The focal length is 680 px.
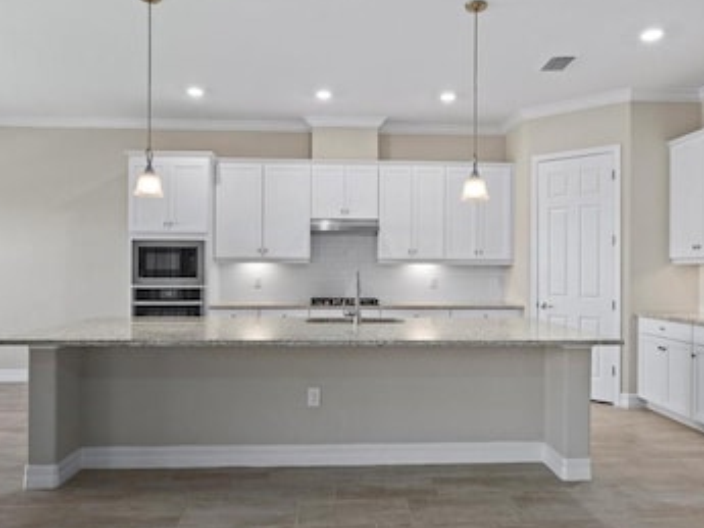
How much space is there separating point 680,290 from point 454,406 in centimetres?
287

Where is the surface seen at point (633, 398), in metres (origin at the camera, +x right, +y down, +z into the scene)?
(2.45, 1.17, 5.86)

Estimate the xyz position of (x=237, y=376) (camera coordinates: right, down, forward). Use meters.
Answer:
(-0.70, 0.69, 4.16)

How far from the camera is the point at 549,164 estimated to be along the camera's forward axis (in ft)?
21.2

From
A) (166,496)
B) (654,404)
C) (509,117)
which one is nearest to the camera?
(166,496)

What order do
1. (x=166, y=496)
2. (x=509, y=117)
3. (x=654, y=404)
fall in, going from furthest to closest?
(x=509, y=117)
(x=654, y=404)
(x=166, y=496)

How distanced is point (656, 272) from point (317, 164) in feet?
11.0

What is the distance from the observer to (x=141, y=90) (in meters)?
6.02

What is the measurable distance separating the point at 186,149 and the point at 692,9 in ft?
16.0

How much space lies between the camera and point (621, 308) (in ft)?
19.3

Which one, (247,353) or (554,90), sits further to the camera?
(554,90)

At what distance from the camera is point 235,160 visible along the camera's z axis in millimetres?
6893

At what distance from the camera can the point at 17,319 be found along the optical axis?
23.3 feet

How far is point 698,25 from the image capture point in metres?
4.35

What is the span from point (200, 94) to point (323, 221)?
5.59ft

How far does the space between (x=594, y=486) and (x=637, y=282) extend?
8.51ft

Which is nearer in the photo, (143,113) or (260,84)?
(260,84)

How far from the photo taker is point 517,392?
13.9 feet

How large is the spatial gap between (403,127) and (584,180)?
2.01 m

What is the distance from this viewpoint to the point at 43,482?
12.3 ft

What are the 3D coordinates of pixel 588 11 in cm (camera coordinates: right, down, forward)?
(143, -153, 412)

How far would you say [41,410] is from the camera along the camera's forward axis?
378 cm
